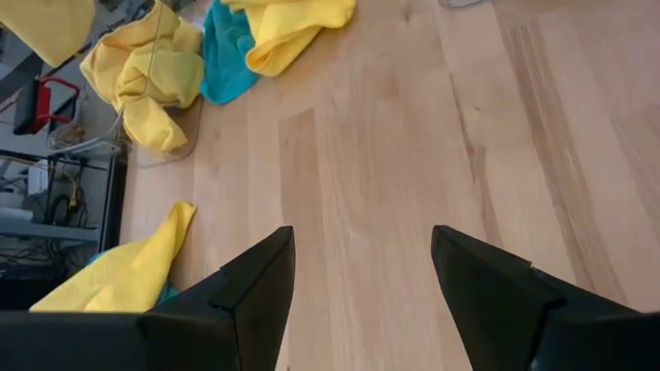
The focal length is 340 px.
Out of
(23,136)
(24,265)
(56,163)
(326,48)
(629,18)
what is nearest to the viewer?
(629,18)

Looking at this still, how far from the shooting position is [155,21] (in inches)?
16.31

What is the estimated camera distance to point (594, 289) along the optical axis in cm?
20.8

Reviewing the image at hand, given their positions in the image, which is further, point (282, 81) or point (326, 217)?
point (282, 81)

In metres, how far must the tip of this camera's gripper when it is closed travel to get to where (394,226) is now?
0.180

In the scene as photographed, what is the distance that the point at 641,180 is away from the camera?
210 mm

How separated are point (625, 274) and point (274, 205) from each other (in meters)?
0.287

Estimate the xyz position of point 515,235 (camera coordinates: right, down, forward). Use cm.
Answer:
(13.1, 3.3, 23.7)

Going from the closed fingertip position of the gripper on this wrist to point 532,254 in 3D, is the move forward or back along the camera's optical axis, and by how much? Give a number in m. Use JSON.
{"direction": "forward", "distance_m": 0.120}

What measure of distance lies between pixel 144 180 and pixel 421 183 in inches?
16.16

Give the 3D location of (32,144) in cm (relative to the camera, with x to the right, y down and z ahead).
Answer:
(-244.5, -35.9, 269.4)

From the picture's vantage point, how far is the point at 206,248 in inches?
15.43

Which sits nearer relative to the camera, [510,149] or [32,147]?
[510,149]

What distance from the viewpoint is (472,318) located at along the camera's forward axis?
3.21 inches

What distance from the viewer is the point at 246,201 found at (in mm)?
378

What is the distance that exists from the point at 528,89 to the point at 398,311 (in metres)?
0.201

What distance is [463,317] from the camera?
86 mm

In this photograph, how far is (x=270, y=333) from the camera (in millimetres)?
82

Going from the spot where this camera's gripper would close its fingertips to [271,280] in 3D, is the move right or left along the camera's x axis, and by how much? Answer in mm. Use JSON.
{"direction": "left", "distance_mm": 25}

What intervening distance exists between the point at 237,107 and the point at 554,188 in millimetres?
352

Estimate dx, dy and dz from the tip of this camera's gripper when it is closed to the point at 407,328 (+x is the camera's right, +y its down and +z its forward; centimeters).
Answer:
(4.9, 8.9, 14.9)

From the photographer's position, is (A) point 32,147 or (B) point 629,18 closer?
(B) point 629,18

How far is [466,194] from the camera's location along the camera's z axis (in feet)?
0.855

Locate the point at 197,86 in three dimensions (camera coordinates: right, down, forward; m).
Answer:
(-0.182, -0.139, 0.450)

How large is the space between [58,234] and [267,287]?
254.0 cm

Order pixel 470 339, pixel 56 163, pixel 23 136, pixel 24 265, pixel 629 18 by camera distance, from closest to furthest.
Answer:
pixel 470 339
pixel 629 18
pixel 24 265
pixel 56 163
pixel 23 136

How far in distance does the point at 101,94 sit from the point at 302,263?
356mm
